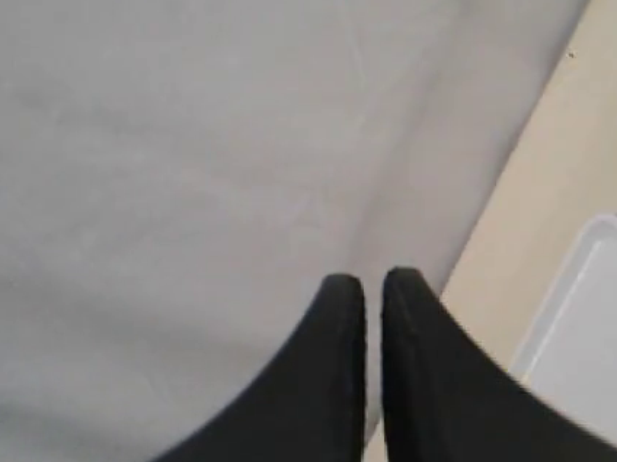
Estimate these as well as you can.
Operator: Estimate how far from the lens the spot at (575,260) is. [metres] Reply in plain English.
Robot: The range from the camera to the spot at (575,260) is 0.540 metres.
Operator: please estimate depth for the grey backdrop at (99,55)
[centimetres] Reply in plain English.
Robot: The grey backdrop at (99,55) appears at a camera distance of 68.5 centimetres.
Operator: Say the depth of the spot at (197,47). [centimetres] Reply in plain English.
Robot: The spot at (197,47) lies at roughly 68.6 centimetres from the camera.
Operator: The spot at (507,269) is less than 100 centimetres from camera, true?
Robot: Yep
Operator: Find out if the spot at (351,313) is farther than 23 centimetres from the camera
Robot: Nope
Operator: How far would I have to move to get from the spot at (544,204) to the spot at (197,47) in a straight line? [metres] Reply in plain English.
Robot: In the real scene, the spot at (544,204) and the spot at (197,47) are separated by 0.359 metres, point to point.
